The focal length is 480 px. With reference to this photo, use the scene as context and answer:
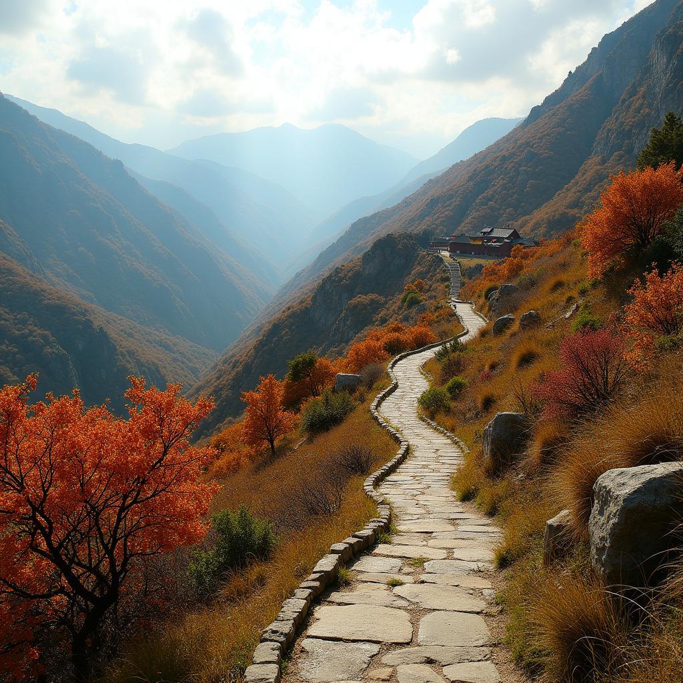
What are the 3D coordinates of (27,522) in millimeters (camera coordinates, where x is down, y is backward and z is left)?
(2648, -6953, 4588)

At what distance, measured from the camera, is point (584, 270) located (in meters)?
18.0

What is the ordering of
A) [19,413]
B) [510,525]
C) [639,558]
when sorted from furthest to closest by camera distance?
[19,413] → [510,525] → [639,558]

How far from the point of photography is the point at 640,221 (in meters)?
13.0

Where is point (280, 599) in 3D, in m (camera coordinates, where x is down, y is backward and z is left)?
(2.54, -4.68, 0.60)

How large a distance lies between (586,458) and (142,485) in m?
6.70

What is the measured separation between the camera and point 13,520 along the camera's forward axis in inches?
265

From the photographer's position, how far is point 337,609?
14.4 ft

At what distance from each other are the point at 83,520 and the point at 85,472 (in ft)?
2.47

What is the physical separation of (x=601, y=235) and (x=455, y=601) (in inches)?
478

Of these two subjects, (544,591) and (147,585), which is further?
(147,585)

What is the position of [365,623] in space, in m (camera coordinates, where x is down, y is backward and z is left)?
(2.41, -4.06, -0.21)

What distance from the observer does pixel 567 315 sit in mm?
14312

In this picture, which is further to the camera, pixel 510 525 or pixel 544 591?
pixel 510 525

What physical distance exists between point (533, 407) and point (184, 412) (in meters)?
6.19

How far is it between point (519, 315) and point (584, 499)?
54.9ft

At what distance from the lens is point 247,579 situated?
6.40 metres

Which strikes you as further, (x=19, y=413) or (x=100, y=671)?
(x=19, y=413)

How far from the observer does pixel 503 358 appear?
14.9m

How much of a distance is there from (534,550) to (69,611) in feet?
24.9

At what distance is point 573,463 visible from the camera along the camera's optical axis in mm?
4355

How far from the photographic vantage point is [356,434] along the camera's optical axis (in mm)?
14578

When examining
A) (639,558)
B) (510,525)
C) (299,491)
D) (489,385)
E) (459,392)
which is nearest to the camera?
(639,558)
